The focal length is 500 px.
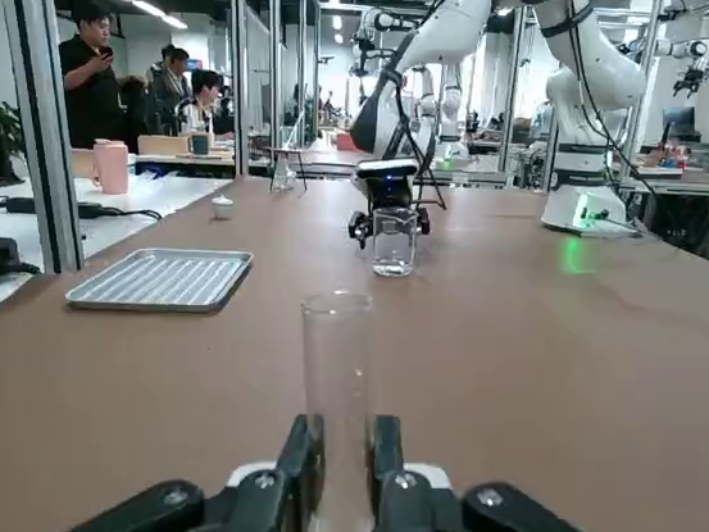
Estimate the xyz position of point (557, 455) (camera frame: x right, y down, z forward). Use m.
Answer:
(0.159, 0.149, 0.379)

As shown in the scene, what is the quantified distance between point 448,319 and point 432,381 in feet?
0.54

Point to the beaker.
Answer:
[392, 237]

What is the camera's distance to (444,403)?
0.45 m

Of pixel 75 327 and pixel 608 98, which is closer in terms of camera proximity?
pixel 75 327

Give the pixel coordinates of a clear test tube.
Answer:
[337, 401]

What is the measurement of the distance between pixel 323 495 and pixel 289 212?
1173mm

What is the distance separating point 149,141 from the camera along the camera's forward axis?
101.92 inches

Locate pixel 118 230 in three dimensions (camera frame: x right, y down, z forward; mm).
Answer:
(-490, -74, 1055)

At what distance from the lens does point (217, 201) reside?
1167 mm

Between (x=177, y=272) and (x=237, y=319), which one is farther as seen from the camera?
(x=177, y=272)

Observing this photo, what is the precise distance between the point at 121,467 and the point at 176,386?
11.1 centimetres

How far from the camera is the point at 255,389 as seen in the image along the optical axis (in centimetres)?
46.3

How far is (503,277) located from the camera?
819 mm

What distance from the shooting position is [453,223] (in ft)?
4.00

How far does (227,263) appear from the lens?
82.8 cm

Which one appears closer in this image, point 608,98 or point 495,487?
point 495,487

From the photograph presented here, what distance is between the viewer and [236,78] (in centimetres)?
198.0

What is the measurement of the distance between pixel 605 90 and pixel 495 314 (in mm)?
700
